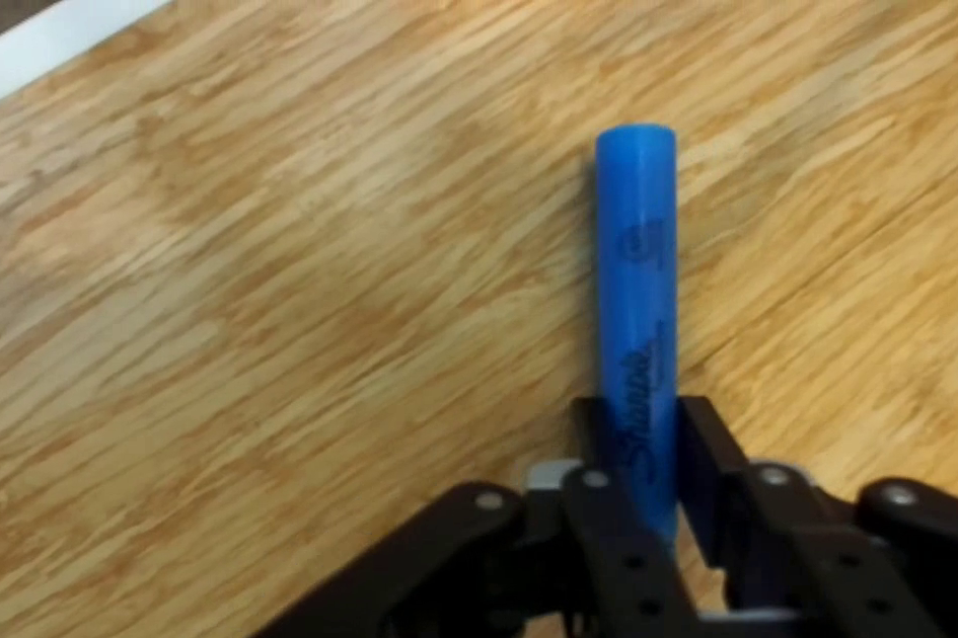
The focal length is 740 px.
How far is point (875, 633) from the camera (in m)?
0.083
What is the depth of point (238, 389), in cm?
16.3
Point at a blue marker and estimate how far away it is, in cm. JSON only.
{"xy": [639, 145], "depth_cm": 15.6}
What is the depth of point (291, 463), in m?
0.164
